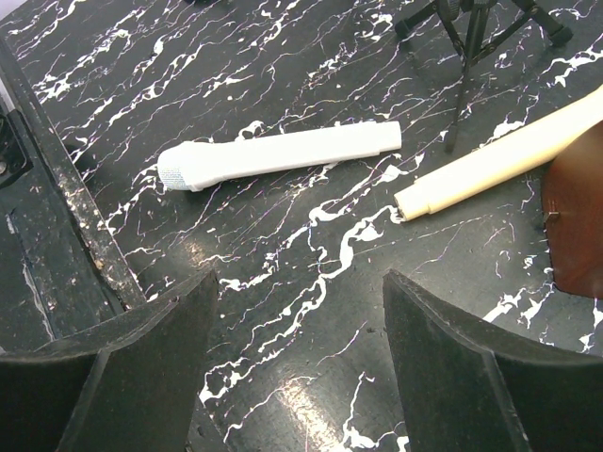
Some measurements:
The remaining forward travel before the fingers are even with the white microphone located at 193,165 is 19.1 cm.
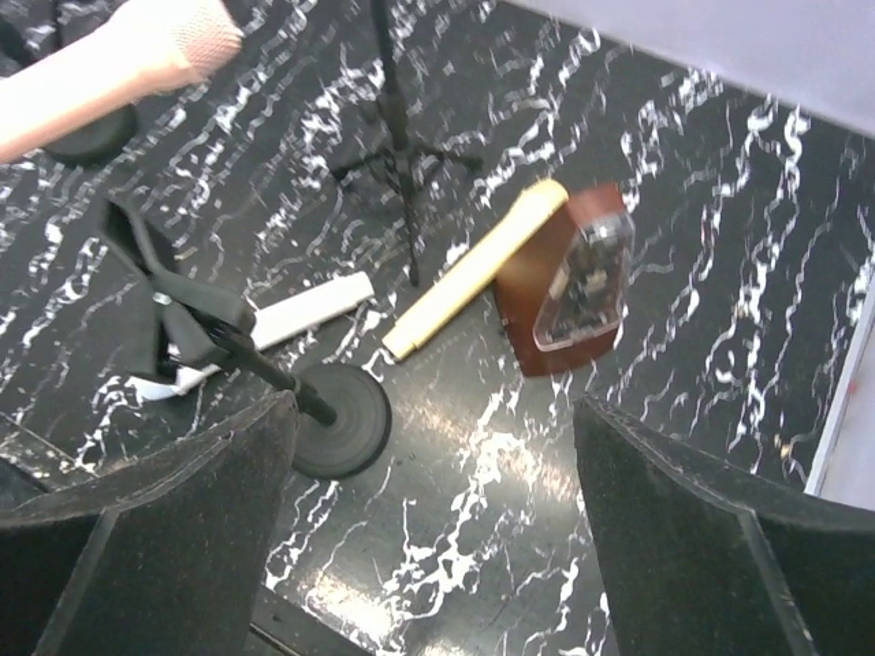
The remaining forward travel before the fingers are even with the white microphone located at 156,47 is 21.3 cm.
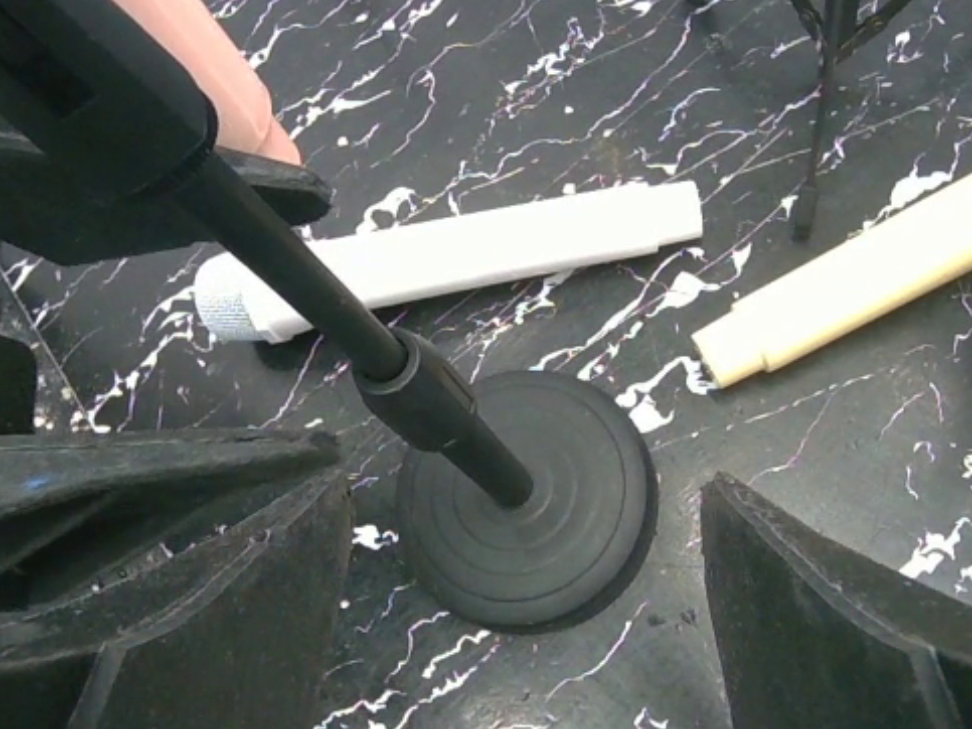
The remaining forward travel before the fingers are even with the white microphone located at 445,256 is 19.1 cm.
